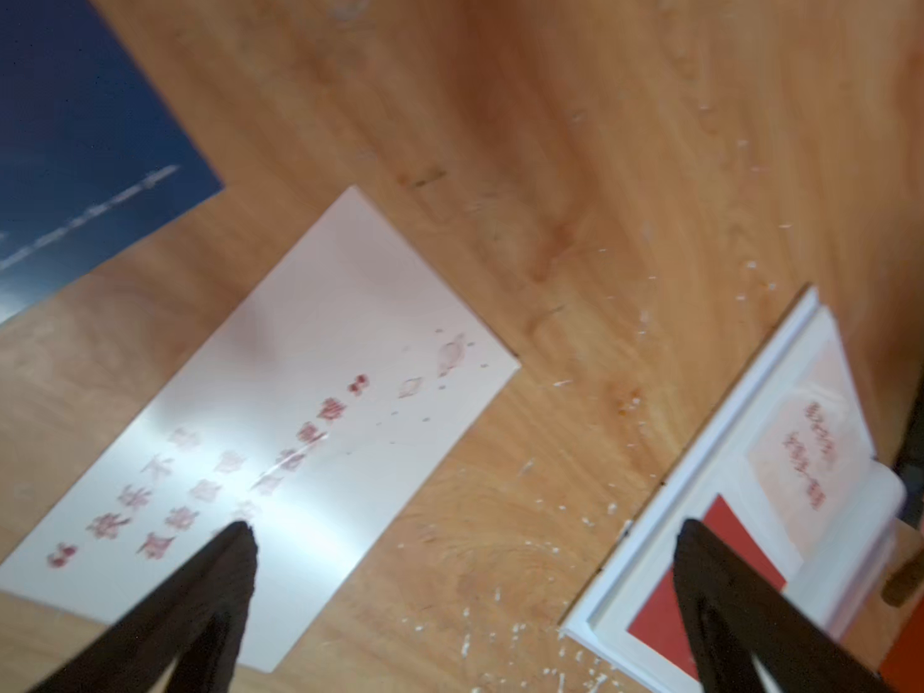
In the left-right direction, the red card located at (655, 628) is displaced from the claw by 4.6 inches right.
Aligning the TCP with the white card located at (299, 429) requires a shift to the left.
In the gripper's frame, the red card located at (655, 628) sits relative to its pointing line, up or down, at 7.6 inches down.
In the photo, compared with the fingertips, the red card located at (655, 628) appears lower.
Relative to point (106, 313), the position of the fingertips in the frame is lower.
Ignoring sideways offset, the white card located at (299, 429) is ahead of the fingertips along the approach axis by 1.8 inches.
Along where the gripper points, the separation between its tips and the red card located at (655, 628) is 3.3 inches.
